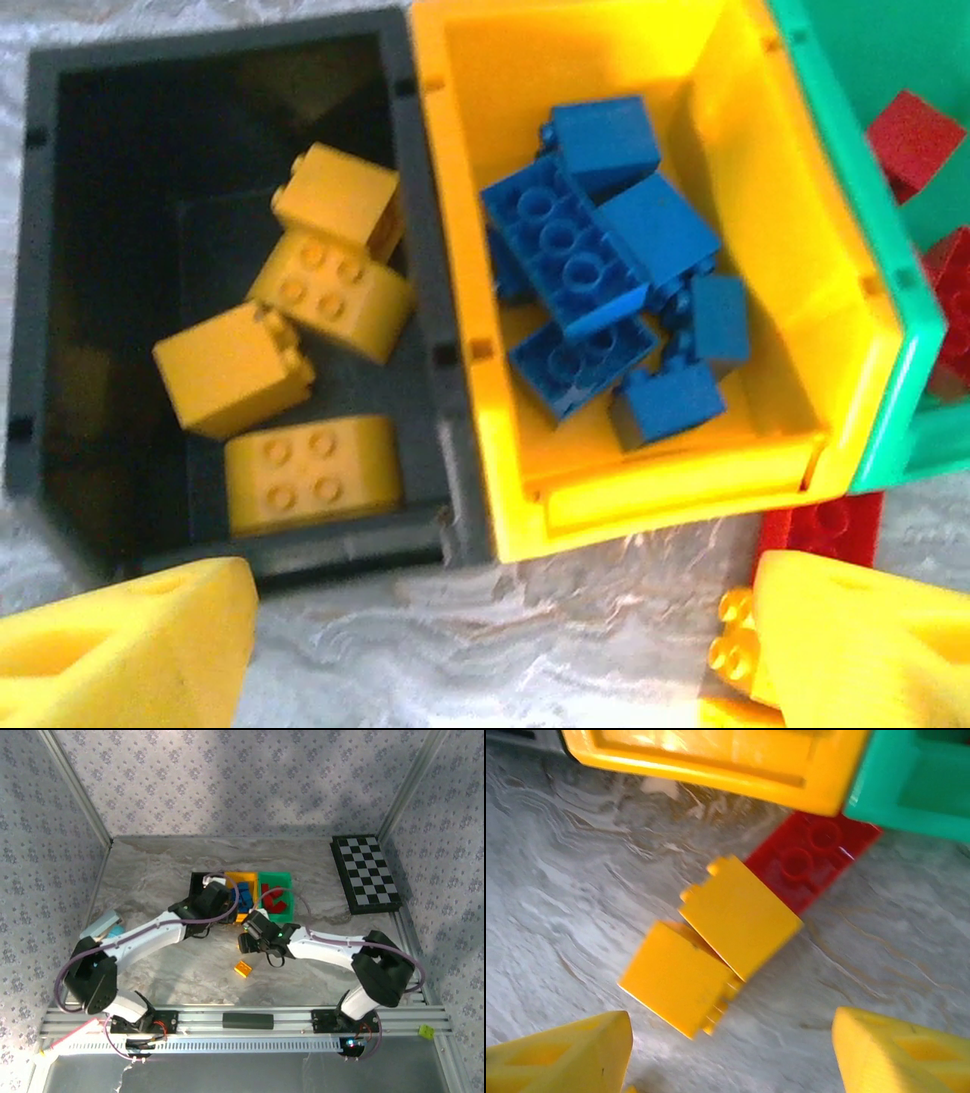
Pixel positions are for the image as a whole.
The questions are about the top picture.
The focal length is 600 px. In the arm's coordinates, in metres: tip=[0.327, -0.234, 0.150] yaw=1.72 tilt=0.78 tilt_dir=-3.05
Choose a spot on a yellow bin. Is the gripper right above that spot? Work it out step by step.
Yellow bin: pixel (789, 258)
Going straight down, the gripper lands at: (481, 578)
Gap right in the picture ≈ 0.099 m
Gap up in the picture ≈ 0.099 m
Picture right, in the arm's axes = (cos(yaw), sin(yaw)) = (cos(1.72), sin(1.72)) = (-0.149, 0.989)
Picture up, in the arm's axes = (-sin(yaw), cos(yaw)) = (-0.989, -0.149)
Move = gap right × picture right + gap up × picture up = 0.099 × (-0.149, 0.989) + 0.099 × (-0.989, -0.149) = (-0.113, 0.083) m
New position = tip + move = (0.327, -0.234) + (-0.113, 0.083) = (0.214, -0.151) m
Distance to move = √((-0.113)² + 0.083²) = 0.140 m
Lined up (within 0.02 m)? 0.140 ≥ 0.02, so no
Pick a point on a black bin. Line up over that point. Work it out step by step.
Black bin: pixel (34, 274)
Going straight down, the gripper lands at: (481, 578)
Gap right in the picture ≈ -0.129 m
Gap up in the picture ≈ 0.080 m
Picture right, in the arm's axes = (cos(yaw), sin(yaw)) = (cos(1.72), sin(1.72)) = (-0.149, 0.989)
Picture up, in the arm's axes = (-sin(yaw), cos(yaw)) = (-0.989, -0.149)
Move = gap right × picture right + gap up × picture up = -0.129 × (-0.149, 0.989) + 0.080 × (-0.989, -0.149) = (-0.060, -0.140) m
New position = tip + move = (0.327, -0.234) + (-0.060, -0.140) = (0.267, -0.374) m
Distance to move = √((-0.060)² + (-0.140)²) = 0.152 m
Lined up to begin with (within 0.02 m)? 0.152 ≥ 0.02, so no
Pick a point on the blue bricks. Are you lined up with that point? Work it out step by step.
Blue bricks: pixel (569, 251)
Going straight down, the gripper lands at: (481, 578)
Gap right in the picture ≈ 0.028 m
Gap up in the picture ≈ 0.107 m
Picture right, in the arm's axes = (cos(yaw), sin(yaw)) = (cos(1.72), sin(1.72)) = (-0.149, 0.989)
Picture up, in the arm's axes = (-sin(yaw), cos(yaw)) = (-0.989, -0.149)
Move = gap right × picture right + gap up × picture up = 0.028 × (-0.149, 0.989) + 0.107 × (-0.989, -0.149) = (-0.110, 0.012) m
New position = tip + move = (0.327, -0.234) + (-0.110, 0.012) = (0.217, -0.222) m
Distance to move = √((-0.110)² + 0.012²) = 0.111 m
Lined up (within 0.02 m)? 0.111 ≥ 0.02, so no
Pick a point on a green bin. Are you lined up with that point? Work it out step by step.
Green bin: pixel (872, 198)
Going straight down, the gripper lands at: (481, 578)
Gap right in the picture ≈ 0.114 m
Gap up in the picture ≈ 0.107 m
Picture right, in the arm's axes = (cos(yaw), sin(yaw)) = (cos(1.72), sin(1.72)) = (-0.149, 0.989)
Picture up, in the arm's axes = (-sin(yaw), cos(yaw)) = (-0.989, -0.149)
Move = gap right × picture right + gap up × picture up = 0.114 × (-0.149, 0.989) + 0.107 × (-0.989, -0.149) = (-0.123, 0.097) m
New position = tip + move = (0.327, -0.234) + (-0.123, 0.097) = (0.204, -0.137) m
Distance to move = √((-0.123)² + 0.097²) = 0.157 m
Lined up (within 0.02 m)? 0.157 ≥ 0.02, so no
